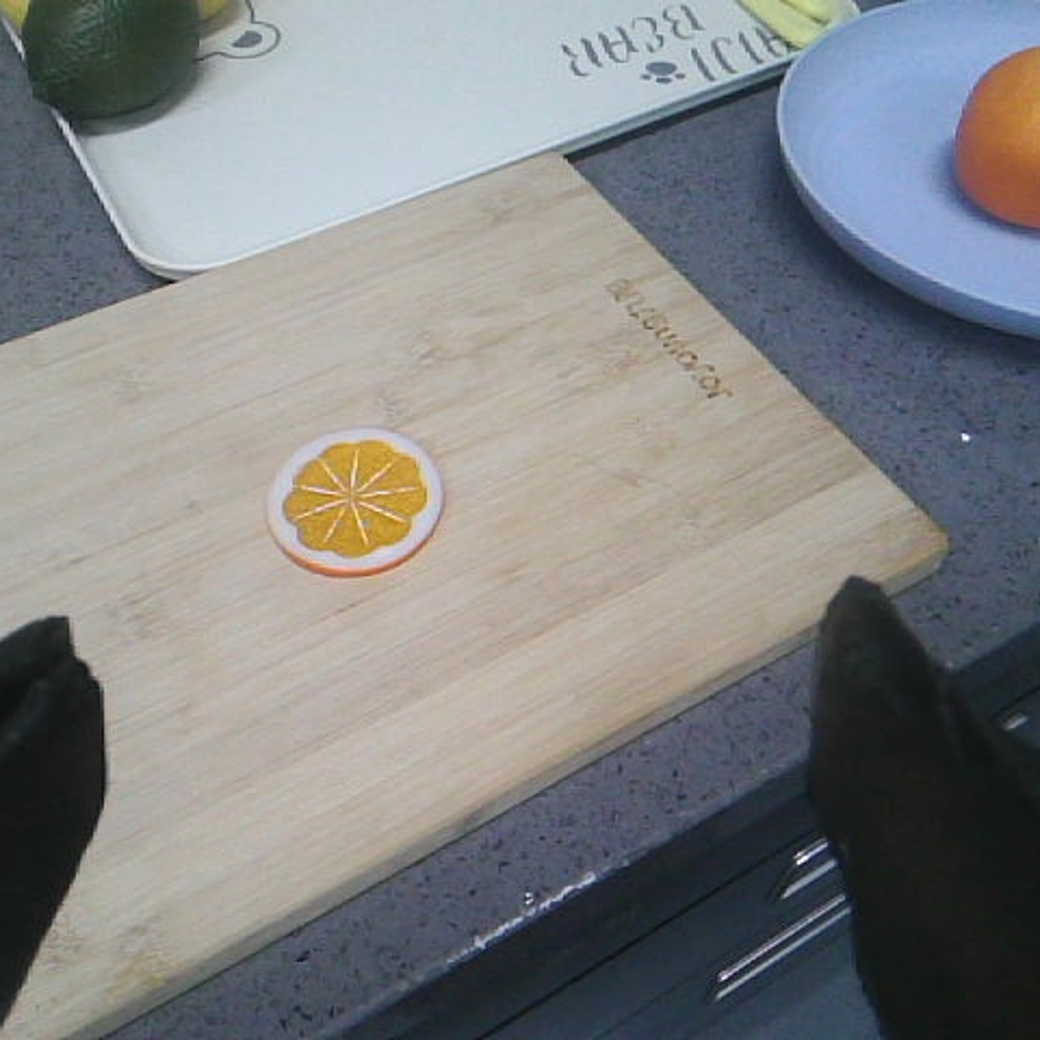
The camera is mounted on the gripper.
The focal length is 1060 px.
Horizontal move in the image needed to bring the thin orange slice to the light wooden cutting board at (657, 518): right.
The direction the plate at (874, 96) must move sideways to be horizontally centred in the image is left.
Sliding the plate at (874, 96) over to the light wooden cutting board at (657, 518) would move it in the image in this vertical direction: down.
Vertical direction in the photo, the thin orange slice to the plate at (874, 96): up.
